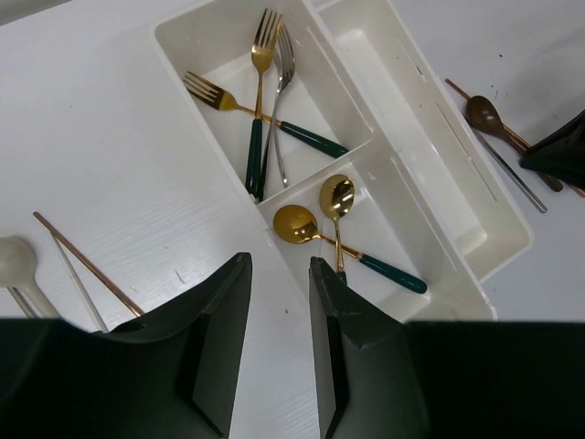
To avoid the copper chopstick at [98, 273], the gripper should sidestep right.
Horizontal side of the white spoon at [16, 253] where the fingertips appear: right
